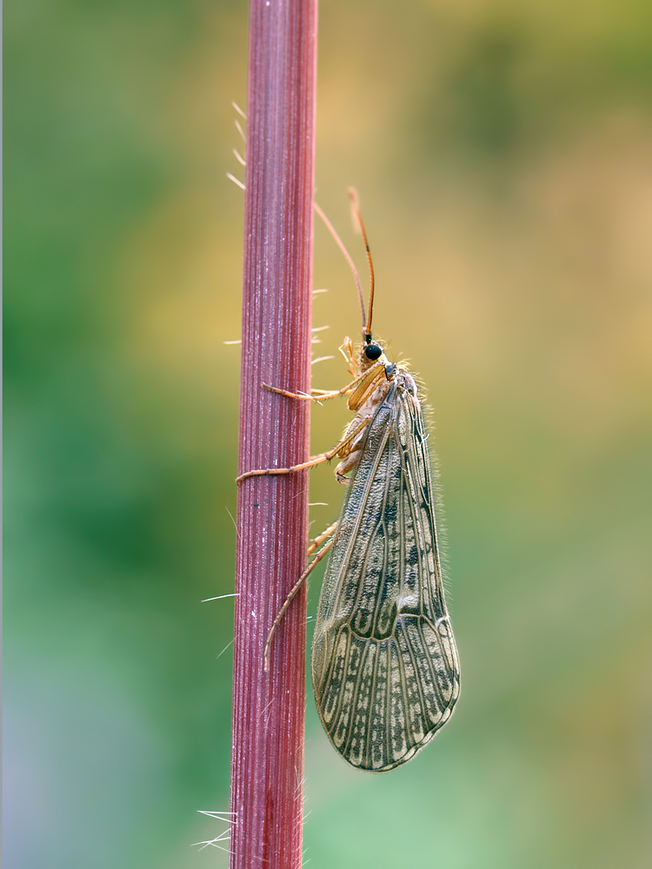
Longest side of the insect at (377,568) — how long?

2.0 centimetres

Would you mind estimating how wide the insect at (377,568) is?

0.5 centimetres

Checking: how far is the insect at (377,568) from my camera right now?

2.9 centimetres

